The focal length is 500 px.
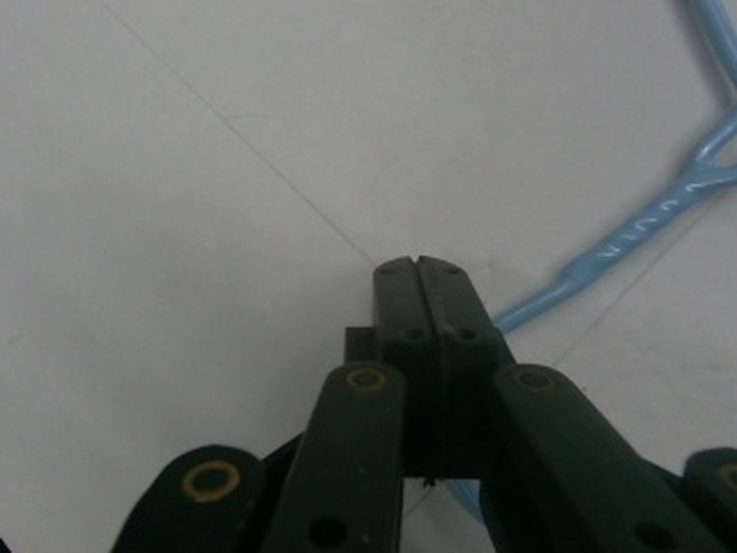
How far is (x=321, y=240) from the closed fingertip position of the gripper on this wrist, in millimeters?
25

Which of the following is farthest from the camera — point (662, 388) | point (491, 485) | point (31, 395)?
point (31, 395)

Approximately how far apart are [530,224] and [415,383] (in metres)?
0.054

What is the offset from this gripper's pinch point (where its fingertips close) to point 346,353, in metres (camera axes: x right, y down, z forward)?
(-0.013, 0.007, -0.028)

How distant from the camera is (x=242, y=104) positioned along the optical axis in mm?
124

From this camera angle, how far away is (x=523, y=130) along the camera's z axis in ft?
0.373

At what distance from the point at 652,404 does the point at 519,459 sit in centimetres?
5.9

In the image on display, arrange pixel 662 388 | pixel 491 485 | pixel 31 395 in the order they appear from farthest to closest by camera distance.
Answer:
pixel 31 395
pixel 662 388
pixel 491 485

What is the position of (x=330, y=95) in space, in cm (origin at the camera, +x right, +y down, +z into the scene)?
(-0.9, -4.4, 12.1)

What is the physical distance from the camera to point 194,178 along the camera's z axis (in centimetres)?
12.4

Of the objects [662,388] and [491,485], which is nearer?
[491,485]

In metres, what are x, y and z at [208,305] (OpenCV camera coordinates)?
(-0.038, 0.007, 0.119)

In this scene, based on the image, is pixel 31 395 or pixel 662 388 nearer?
pixel 662 388

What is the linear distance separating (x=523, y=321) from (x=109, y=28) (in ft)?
0.427

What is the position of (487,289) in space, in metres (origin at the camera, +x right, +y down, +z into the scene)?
(0.026, 0.003, 0.110)

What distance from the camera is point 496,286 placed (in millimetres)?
110

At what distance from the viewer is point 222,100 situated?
125 mm

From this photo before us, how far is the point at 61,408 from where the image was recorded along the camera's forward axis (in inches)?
4.78

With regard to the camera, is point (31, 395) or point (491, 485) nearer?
point (491, 485)

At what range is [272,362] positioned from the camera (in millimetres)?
115

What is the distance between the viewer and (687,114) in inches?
4.29

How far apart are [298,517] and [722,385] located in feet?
0.312

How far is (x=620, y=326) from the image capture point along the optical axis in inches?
4.15

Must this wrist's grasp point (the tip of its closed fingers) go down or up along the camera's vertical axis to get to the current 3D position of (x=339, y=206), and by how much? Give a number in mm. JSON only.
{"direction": "up", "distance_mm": 23}

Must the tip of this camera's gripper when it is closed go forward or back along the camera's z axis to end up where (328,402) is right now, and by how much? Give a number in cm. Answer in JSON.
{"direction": "back", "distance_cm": 4.7}

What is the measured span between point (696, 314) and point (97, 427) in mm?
137

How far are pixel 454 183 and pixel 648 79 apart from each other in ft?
0.160
